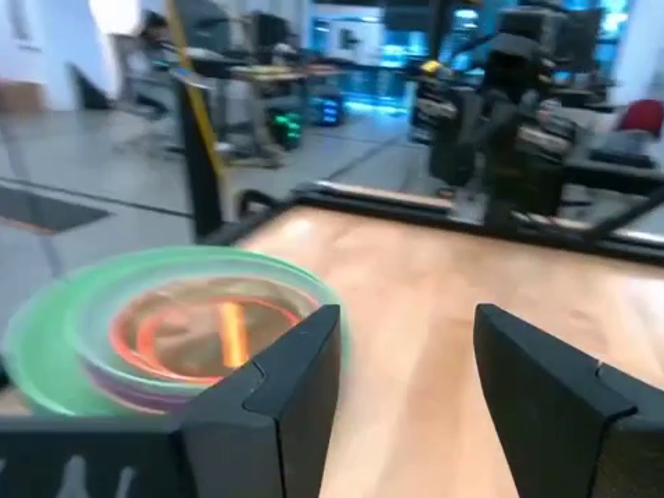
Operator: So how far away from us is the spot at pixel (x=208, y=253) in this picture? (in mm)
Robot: About 471 millimetres
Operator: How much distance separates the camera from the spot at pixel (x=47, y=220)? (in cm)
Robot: About 293.7 centimetres
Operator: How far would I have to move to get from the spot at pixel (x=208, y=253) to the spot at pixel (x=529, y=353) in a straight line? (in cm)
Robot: About 42.7 centimetres
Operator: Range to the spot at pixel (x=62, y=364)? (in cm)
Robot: About 32.1 centimetres
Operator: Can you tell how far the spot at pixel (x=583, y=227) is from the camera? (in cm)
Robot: About 72.7 centimetres
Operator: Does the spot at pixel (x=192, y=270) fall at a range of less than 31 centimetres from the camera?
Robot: No
